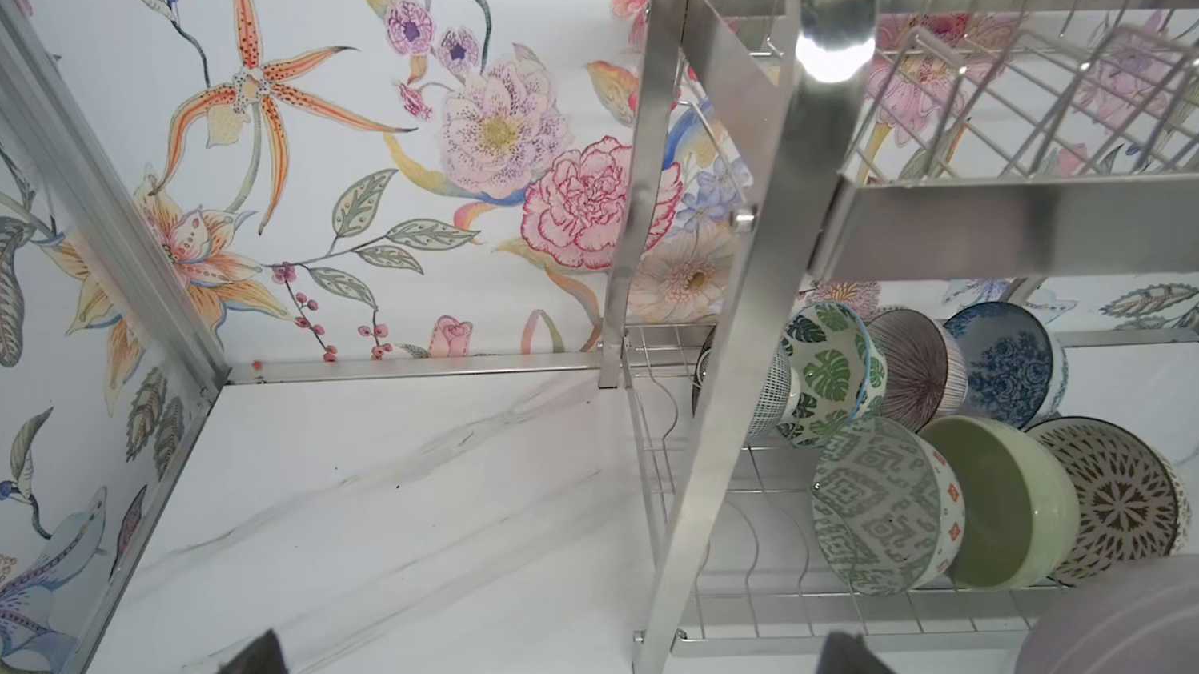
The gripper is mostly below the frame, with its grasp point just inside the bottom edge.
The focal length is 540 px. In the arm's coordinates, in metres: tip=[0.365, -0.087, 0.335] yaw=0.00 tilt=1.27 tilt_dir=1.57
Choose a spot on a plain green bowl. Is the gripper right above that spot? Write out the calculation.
Plain green bowl: at (1018, 491)
Where the gripper would land: below the image
Offset right in the image ~ 0.300 m
Offset up in the image ~ 0.158 m
Image right, in the arm's axes = (cos(yaw), sin(yaw)) = (cos(0.00), sin(0.00)) = (1.000, 0.000)
Image up, in the arm's axes = (-sin(yaw), cos(yaw)) = (0.000, 1.000)
Move = offset right * image right + offset up * image up = 0.300 * (1.000, 0.000) + 0.158 * (0.000, 1.000) = (0.300, 0.158) m
Target = tip + move = (0.365, -0.087) + (0.300, 0.158) = (0.665, 0.071) m
Distance to move = sqrt(0.300**2 + 0.158**2) = 0.339 m
Lined up (within 0.02 m)? 0.339 >= 0.02, so no
